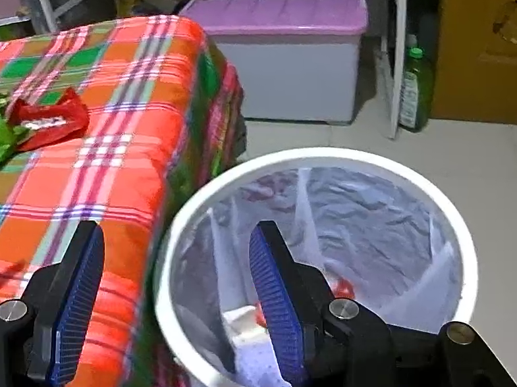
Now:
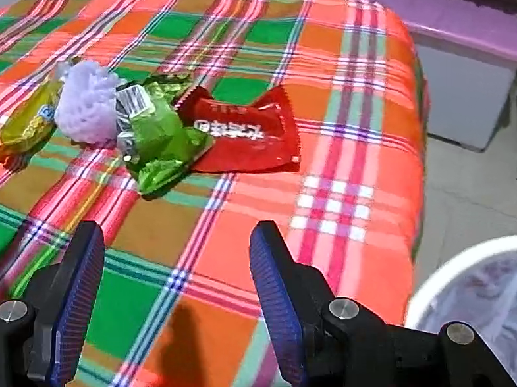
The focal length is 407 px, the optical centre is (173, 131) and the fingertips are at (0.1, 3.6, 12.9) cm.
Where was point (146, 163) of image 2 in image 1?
out of view
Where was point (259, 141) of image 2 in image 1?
[62, 126]
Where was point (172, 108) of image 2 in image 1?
out of view
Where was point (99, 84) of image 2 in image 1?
out of view
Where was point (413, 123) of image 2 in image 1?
[179, 92]
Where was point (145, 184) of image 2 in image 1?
out of view
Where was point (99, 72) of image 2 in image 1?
out of view
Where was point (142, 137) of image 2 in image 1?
out of view
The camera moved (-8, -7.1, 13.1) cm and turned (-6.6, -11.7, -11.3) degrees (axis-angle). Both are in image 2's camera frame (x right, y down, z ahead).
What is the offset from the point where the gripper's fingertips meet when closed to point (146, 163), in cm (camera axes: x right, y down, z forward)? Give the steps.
Same point in image 1: out of view, so can't triangulate
Estimated depth ≈ 25.2 cm
Right of the camera = (x - centre x) × depth / focal length = (146 - 173) × 25.2 / 407 = -1.7 cm
Down from the camera = (y - centre y) × depth / focal length = (163 - 131) × 25.2 / 407 = 2.0 cm
From the fingertips = (right, down, depth) - fingertips = (-1.7, 2.0, 25.2) - (0.1, 3.6, 12.9) = (-1.8, -1.6, 12.3) cm
Between the fingers? no
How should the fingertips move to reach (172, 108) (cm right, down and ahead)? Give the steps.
Same point in image 1: out of view, so can't triangulate
Estimated depth ≈ 24.4 cm
Right of the camera = (x - centre x) × depth / focal length = (172 - 173) × 24.4 / 407 = -0.1 cm
Down from the camera = (y - centre y) × depth / focal length = (108 - 131) × 24.4 / 407 = -1.4 cm
From the fingertips = (right, down, depth) - fingertips = (-0.1, -1.4, 24.4) - (0.1, 3.6, 12.9) = (-0.2, -5.0, 11.5) cm
Between the fingers? no
